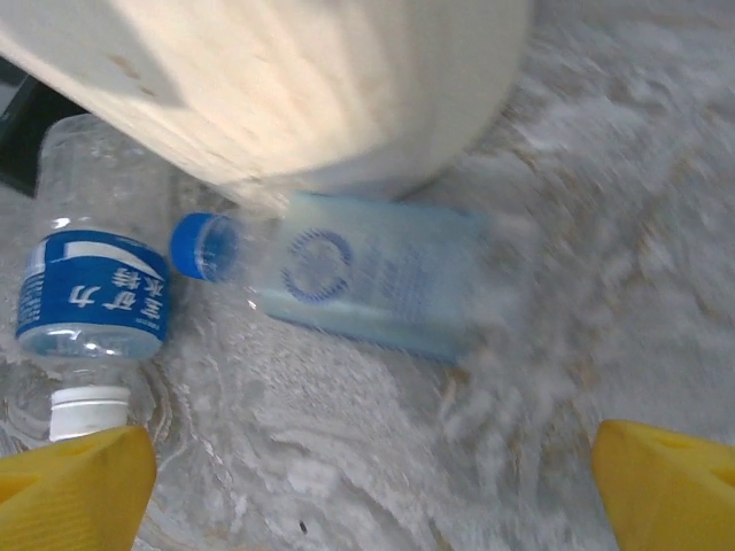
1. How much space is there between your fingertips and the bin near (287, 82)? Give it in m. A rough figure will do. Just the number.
0.11
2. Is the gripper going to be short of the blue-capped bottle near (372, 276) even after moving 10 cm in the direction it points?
no
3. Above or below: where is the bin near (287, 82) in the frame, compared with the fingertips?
above
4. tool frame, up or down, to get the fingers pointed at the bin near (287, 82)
up
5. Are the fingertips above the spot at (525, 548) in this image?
yes
